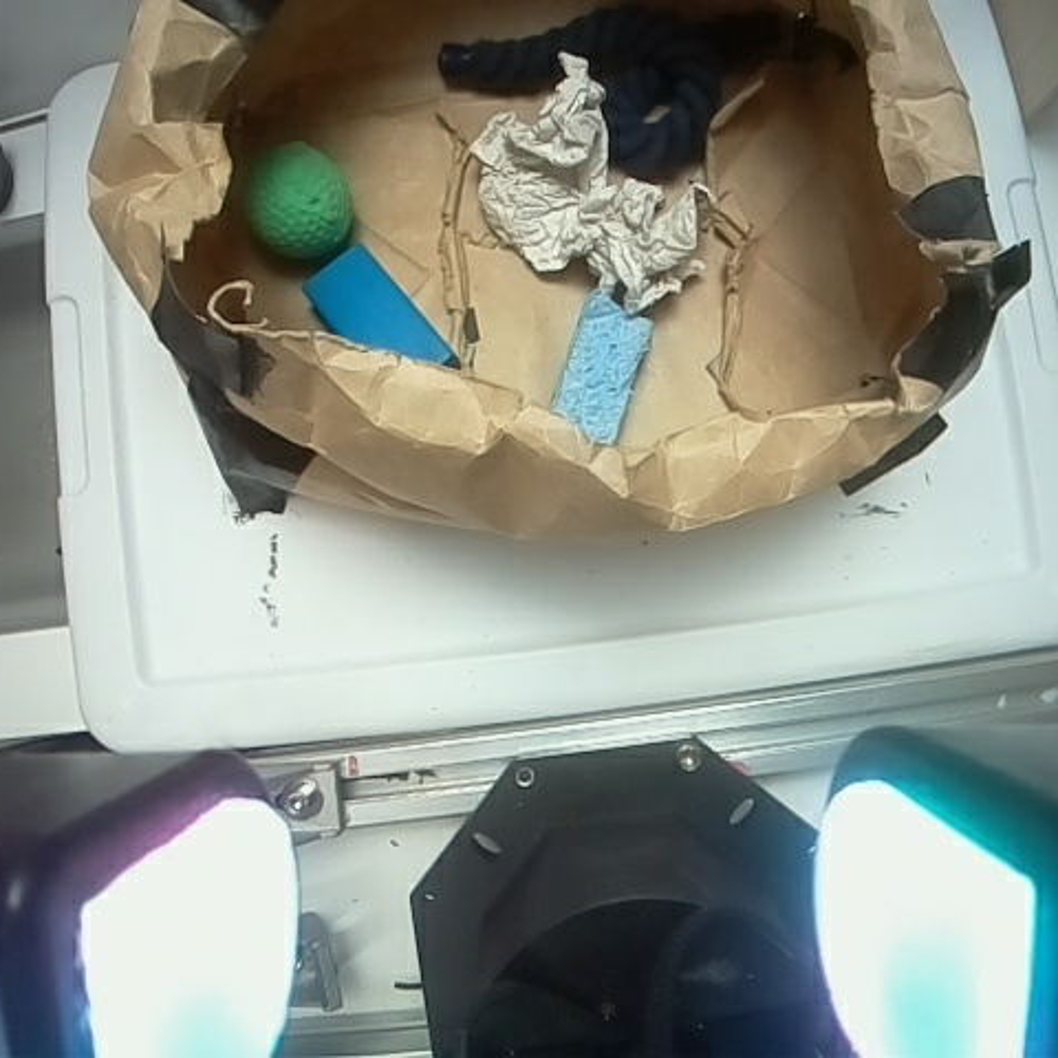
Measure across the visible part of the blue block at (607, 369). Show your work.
Physical size ≈ 2.5 cm
Edge pixels: (569, 356), (633, 378)
Apparent size = √((633 - 569)² + (378 - 356)²) = 68 px
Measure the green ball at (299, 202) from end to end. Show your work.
Physical size ≈ 4.1 cm
Edge pixels: (299, 144), (299, 258)
Apparent size = 258 - 144 = 114 px
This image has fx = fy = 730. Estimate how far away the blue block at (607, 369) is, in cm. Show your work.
Depth = focal length · physical size / apparent size = 730 · 2.5 / 68 = 26.8 cm
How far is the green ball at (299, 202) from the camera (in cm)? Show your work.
Depth = focal length · physical size / apparent size = 730 · 4.1 / 114 = 26.3 cm
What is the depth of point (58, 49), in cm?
29.0
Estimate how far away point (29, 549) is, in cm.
29.5
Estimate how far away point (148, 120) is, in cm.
18.7
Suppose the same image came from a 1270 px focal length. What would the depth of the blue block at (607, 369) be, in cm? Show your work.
Depth = focal length · physical size / apparent size = 1270 · 2.5 / 68 = 46.7 cm
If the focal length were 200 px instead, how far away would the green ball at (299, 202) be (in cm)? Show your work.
Depth = focal length · physical size / apparent size = 200 · 4.1 / 114 = 7.2 cm
